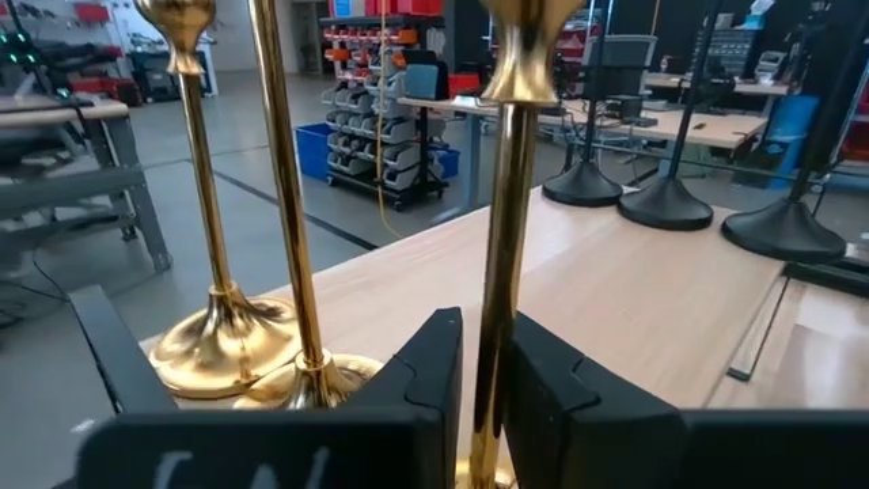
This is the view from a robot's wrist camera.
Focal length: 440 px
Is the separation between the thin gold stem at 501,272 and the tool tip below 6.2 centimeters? yes
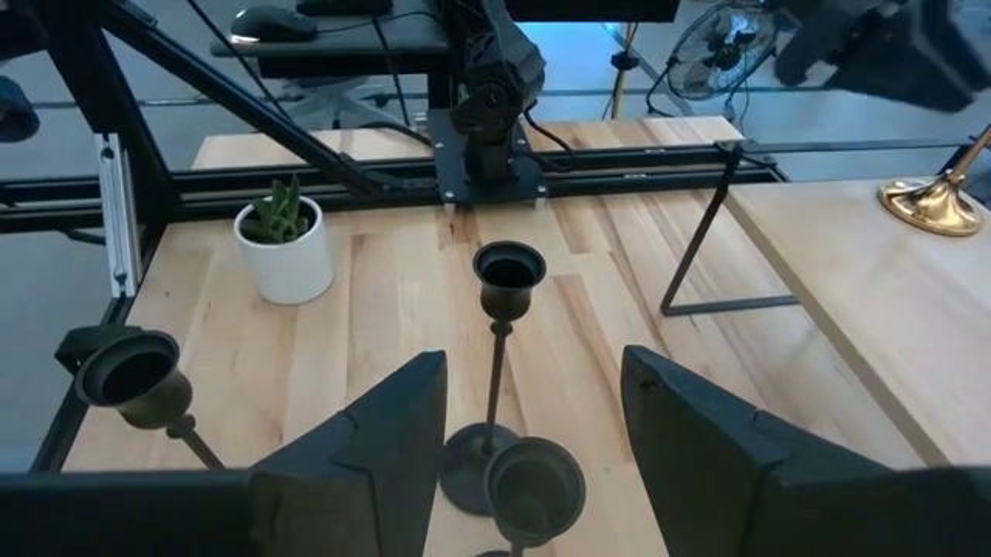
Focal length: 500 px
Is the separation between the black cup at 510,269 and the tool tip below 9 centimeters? no
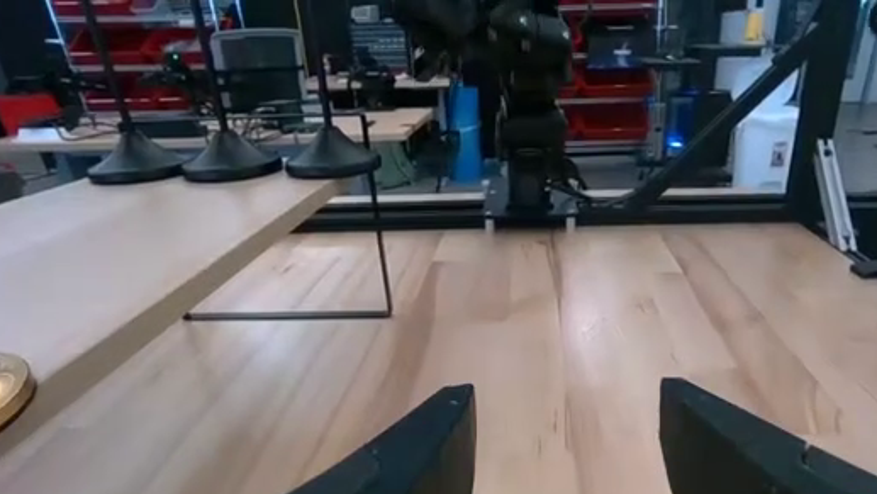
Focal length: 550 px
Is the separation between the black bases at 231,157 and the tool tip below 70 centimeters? yes
